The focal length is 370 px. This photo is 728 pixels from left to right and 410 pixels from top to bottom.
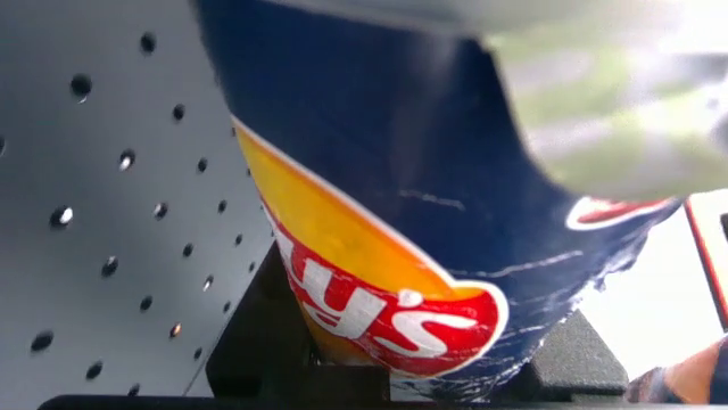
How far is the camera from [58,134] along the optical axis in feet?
0.293

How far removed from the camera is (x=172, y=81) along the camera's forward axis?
119 millimetres

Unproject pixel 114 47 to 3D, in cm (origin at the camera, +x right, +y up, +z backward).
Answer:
(-6.6, 4.3, -9.8)

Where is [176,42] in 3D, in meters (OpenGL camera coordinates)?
(-0.059, 0.053, -0.117)

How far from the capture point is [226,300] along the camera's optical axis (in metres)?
0.182

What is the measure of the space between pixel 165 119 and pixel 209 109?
22 mm

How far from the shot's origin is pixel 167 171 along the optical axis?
0.126 metres

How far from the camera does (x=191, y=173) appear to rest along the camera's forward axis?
0.451ft

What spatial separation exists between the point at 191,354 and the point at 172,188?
0.079 metres

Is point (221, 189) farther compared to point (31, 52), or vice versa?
point (221, 189)

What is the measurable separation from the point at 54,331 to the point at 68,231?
2.8 cm

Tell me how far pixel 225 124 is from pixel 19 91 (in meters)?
0.073

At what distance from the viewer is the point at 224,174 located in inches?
6.16

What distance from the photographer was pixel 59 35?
0.279 feet

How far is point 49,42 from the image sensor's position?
0.273 ft

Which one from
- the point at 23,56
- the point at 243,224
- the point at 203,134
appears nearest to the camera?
the point at 23,56

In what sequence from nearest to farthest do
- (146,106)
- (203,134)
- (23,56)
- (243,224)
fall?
(23,56) → (146,106) → (203,134) → (243,224)

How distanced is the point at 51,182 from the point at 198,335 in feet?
0.321

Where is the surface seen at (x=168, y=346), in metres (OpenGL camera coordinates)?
(-0.078, -0.055, -0.148)

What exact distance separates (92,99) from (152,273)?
62mm

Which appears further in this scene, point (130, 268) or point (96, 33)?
point (130, 268)

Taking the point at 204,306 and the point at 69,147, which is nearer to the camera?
the point at 69,147

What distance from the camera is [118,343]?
122 mm
